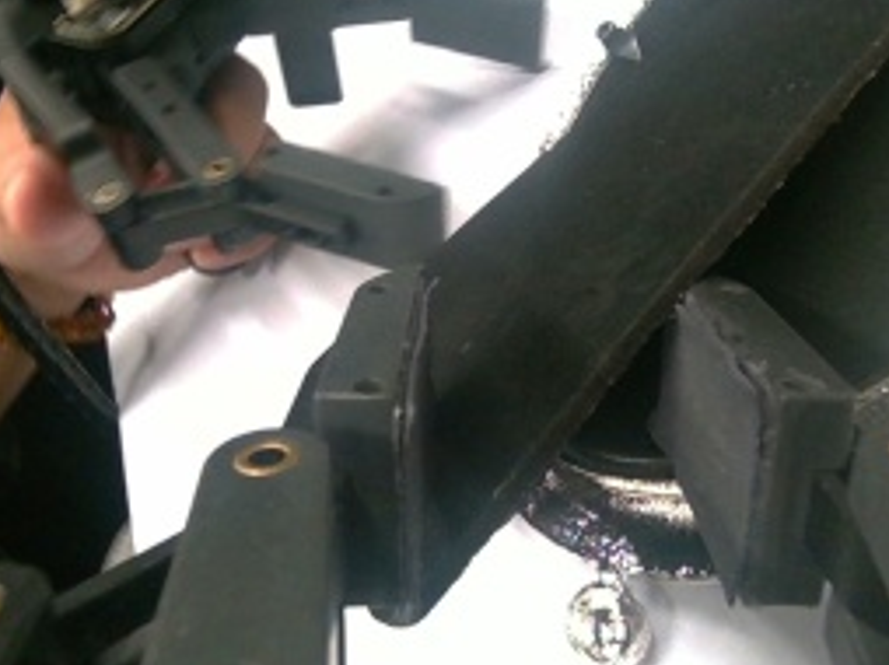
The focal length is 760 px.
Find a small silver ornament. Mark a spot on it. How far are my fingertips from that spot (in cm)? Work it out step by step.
Where the fingertips would meet: pixel (542, 327), depth ≈ 11.2 cm
Small silver ornament: pixel (610, 631), depth ≈ 11.6 cm
Ahead = object depth − fingertip depth = 11.6 − 11.2 = 0.4 cm
Right of the fingertips ≈ 1.1 cm
Down from the fingertips ≈ 4.7 cm
Total distance = √(ahead² + right² + down²) = √(0.4² + 1.1² + 4.7²) = 4.8 cm
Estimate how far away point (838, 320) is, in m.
0.092
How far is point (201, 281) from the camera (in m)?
0.306
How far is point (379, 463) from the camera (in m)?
0.068
